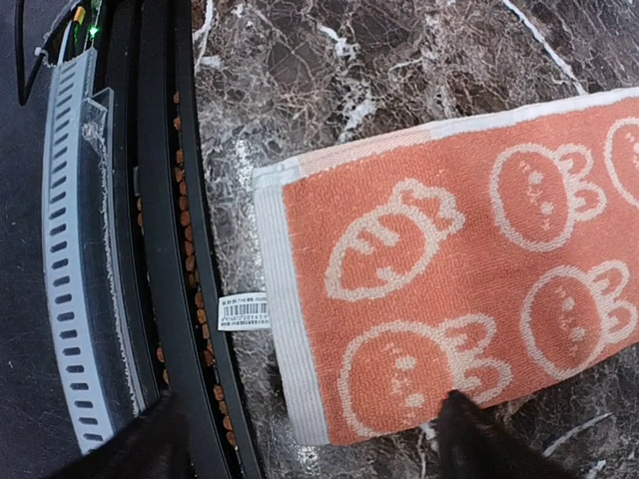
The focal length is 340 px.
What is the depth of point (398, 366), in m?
0.120
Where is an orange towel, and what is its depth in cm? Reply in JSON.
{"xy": [449, 254], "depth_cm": 13.1}
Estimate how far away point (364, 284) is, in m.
0.133
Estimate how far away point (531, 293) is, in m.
0.123
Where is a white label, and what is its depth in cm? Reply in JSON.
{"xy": [241, 311], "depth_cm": 15.0}
